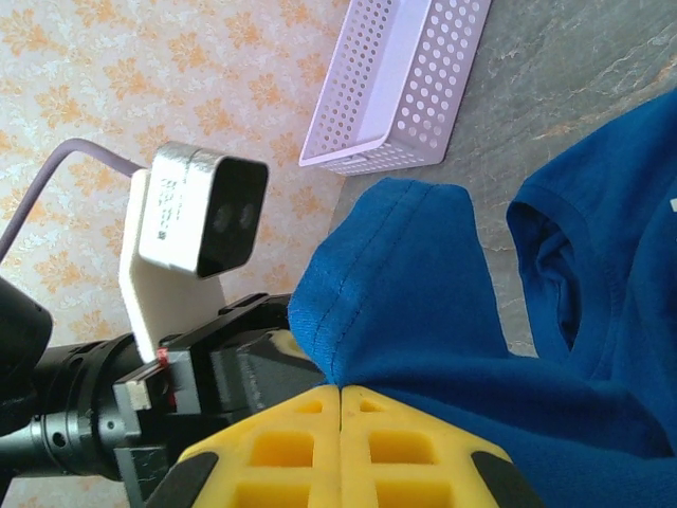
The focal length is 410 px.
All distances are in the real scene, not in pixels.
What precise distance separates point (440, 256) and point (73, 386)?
14.9 centimetres

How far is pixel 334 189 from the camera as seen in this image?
727 mm

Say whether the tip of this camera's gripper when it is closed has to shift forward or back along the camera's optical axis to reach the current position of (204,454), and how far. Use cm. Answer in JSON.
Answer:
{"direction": "back", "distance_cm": 3.0}

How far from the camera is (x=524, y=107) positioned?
1.237ft

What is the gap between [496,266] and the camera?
351 millimetres

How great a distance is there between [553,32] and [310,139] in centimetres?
35.6

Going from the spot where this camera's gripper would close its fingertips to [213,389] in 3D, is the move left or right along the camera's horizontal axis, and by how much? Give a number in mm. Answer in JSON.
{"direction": "left", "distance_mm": 43}

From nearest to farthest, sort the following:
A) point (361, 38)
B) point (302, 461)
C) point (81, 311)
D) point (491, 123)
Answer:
point (302, 461), point (491, 123), point (81, 311), point (361, 38)

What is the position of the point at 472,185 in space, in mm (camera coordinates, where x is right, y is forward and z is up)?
(127, 406, 64)

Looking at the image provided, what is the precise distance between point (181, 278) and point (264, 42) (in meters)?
0.59

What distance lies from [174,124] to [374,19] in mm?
356

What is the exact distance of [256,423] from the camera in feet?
0.24

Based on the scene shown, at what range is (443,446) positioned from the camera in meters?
0.07

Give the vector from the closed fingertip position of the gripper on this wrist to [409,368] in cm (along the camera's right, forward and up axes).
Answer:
(1.5, 0.3, 0.8)

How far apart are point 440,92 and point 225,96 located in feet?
1.15

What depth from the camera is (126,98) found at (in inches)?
22.64

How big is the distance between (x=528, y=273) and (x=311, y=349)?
24.5 centimetres

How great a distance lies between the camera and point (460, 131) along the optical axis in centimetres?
44.7

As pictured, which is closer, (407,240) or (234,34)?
(407,240)

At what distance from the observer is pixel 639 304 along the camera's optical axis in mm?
217

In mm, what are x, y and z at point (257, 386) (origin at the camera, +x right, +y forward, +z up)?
(-26, 126, -42)

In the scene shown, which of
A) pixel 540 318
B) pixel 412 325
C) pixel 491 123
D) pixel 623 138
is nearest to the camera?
pixel 412 325

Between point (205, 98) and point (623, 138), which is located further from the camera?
point (205, 98)

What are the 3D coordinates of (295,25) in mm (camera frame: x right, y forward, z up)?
(-76, 666, 364)

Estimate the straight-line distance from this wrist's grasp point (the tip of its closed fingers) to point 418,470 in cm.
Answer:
3.6

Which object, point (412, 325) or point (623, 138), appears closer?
point (412, 325)

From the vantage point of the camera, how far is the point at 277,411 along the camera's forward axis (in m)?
0.08
